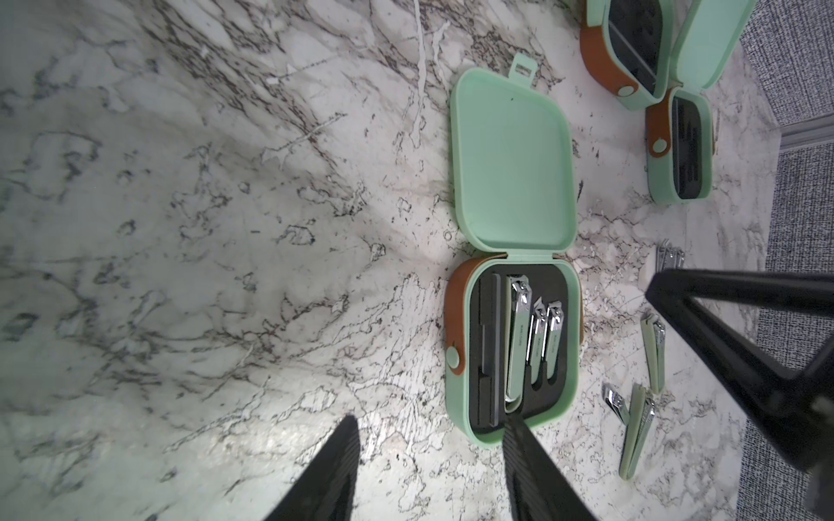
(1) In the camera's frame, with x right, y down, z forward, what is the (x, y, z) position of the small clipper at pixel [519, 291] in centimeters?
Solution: (6.0, 1.5, 18.3)
